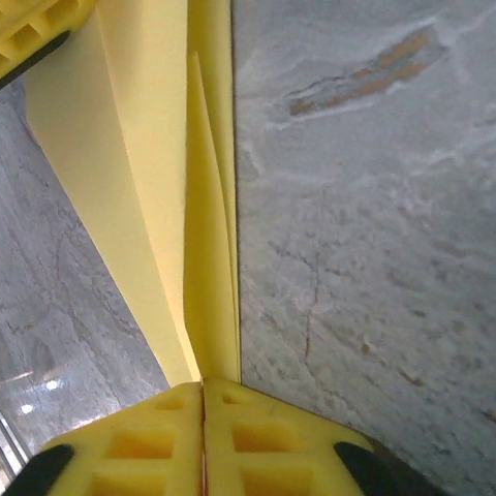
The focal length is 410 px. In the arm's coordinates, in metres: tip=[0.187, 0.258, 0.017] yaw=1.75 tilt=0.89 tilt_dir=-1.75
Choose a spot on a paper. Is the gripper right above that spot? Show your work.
Paper: at (118, 114)
Spot straight below the gripper: (219, 394)
Error right in the image ≈ -0.034 m
Error up in the image ≈ 0.068 m
Image right, in the arm's axes = (cos(yaw), sin(yaw)) = (cos(1.75), sin(1.75)) = (-0.178, 0.984)
Image up, in the arm's axes = (-sin(yaw), cos(yaw)) = (-0.984, -0.178)
Move = error right × image right + error up × image up = -0.034 × (-0.178, 0.984) + 0.068 × (-0.984, -0.178) = (-0.061, -0.046) m
Goal = tip + move = (0.187, 0.258) + (-0.061, -0.046) = (0.126, 0.212) m
Distance to move = √((-0.061)² + (-0.046)²) = 0.076 m
Lined up (within 0.02 m)? 0.076 ≥ 0.02, so no
